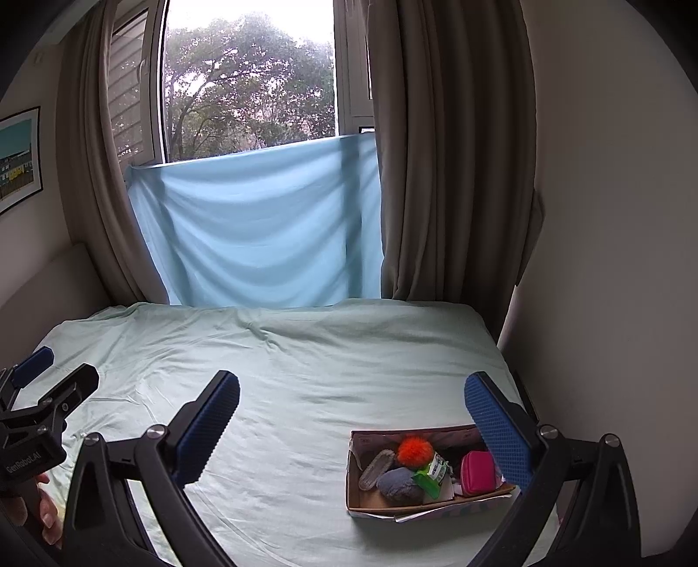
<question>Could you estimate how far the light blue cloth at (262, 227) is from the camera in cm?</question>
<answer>109.9 centimeters</answer>
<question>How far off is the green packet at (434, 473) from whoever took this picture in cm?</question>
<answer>41.5 centimeters</answer>
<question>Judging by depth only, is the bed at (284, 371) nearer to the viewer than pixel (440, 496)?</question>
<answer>no</answer>
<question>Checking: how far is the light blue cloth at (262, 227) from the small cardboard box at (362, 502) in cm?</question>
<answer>106.8 centimeters</answer>
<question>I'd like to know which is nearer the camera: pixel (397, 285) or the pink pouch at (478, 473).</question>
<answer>the pink pouch at (478, 473)</answer>
